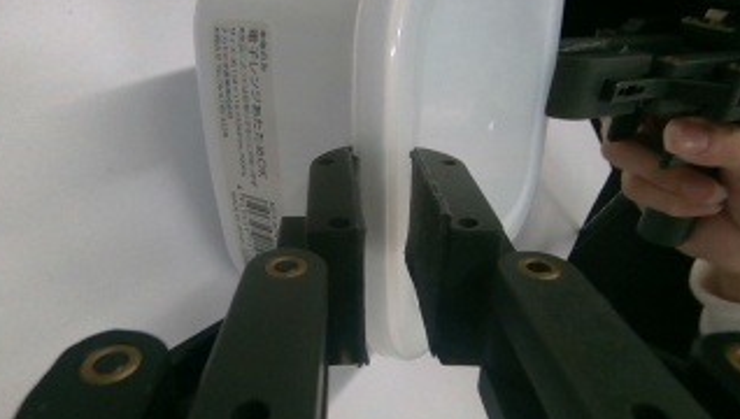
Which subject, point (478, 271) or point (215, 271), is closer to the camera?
point (478, 271)

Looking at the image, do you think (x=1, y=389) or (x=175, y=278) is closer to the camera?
(x=1, y=389)

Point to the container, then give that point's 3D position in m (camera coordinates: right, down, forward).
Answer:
(461, 54), at (0.027, -0.045, 0.149)

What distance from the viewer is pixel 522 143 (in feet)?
0.62

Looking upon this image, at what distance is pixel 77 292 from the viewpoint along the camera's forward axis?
0.411 ft

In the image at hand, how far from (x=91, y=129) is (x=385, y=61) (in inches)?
3.53

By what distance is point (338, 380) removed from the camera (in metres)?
0.18

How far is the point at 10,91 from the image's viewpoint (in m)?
0.12

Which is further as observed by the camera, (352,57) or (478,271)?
(352,57)

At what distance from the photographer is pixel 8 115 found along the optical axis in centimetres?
12.3

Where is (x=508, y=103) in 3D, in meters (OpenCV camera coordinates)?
(0.048, -0.037, 0.179)

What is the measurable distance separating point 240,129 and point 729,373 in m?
0.12

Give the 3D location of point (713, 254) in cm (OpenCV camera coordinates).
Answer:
(16.6, 2.2, 25.0)

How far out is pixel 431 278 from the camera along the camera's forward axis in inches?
3.37

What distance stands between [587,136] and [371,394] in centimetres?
39.1

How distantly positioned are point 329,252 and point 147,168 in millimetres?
92

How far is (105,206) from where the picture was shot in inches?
5.37

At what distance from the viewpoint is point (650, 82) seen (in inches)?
7.36
